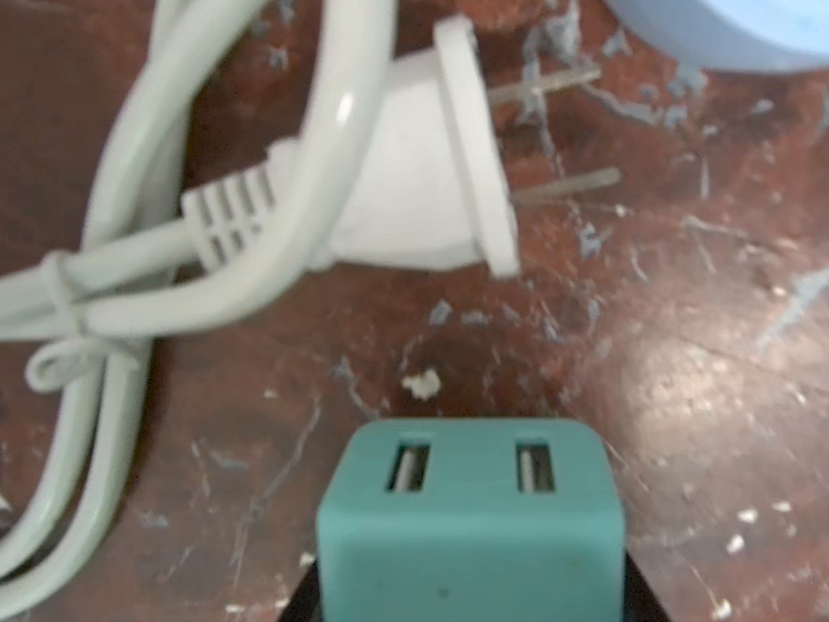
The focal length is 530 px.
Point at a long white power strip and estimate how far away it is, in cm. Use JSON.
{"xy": [395, 149], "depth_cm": 6.7}
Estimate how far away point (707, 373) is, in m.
0.09
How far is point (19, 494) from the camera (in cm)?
10.1
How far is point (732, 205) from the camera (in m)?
0.08
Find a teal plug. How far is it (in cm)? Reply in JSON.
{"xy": [468, 514], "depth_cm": 6.7}
